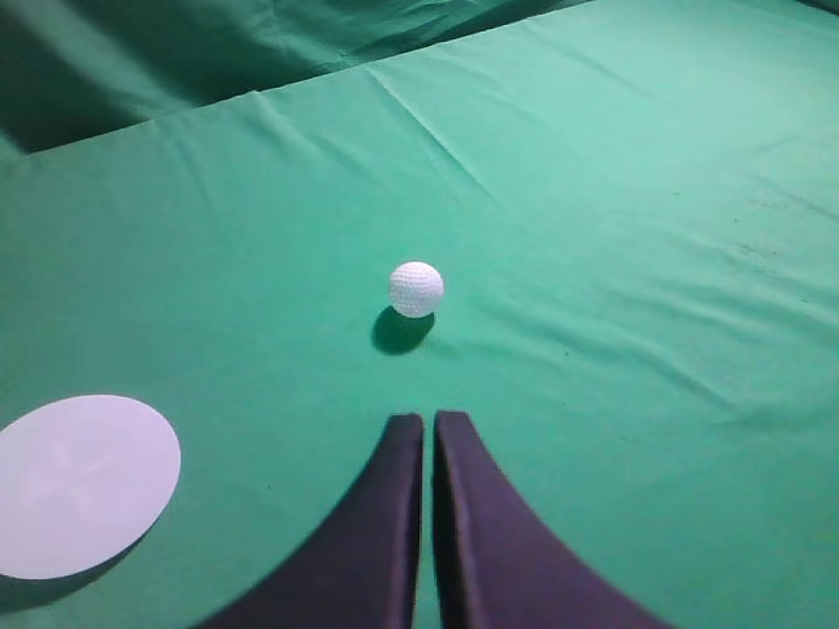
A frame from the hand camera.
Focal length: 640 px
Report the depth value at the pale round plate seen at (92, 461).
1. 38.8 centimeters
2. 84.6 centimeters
1. 38.8 centimeters
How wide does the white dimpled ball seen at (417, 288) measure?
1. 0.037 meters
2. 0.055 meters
1. 0.037 meters
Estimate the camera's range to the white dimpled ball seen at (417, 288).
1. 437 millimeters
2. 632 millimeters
1. 437 millimeters
